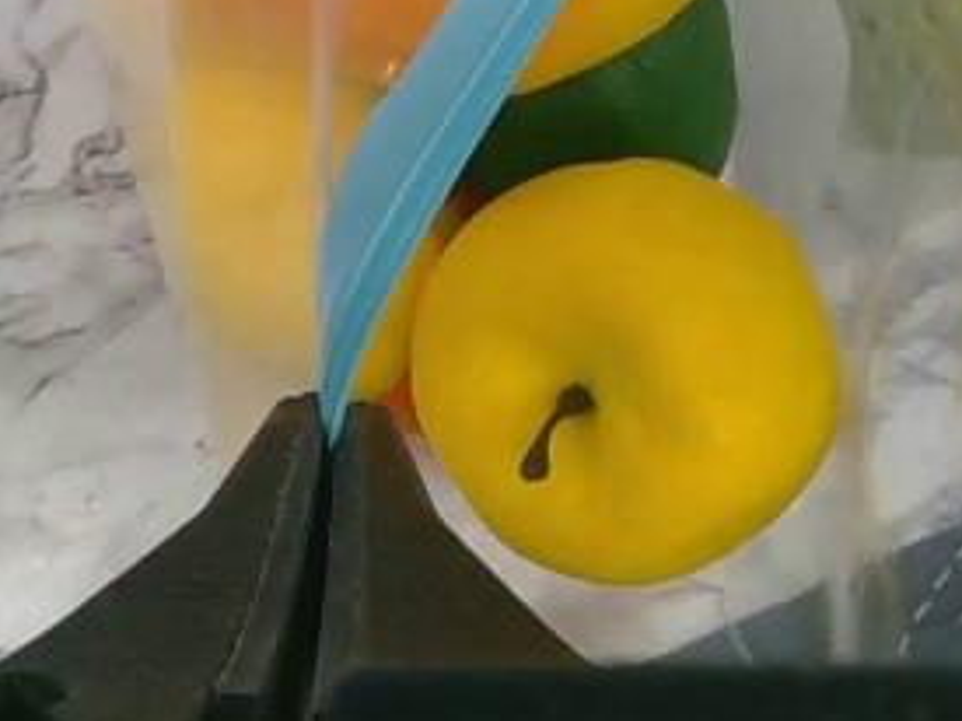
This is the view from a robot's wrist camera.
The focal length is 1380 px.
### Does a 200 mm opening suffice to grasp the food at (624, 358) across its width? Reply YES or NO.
YES

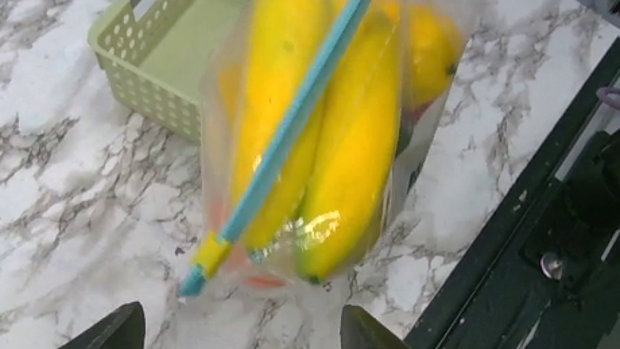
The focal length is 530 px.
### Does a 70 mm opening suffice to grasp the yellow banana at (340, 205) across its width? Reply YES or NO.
YES

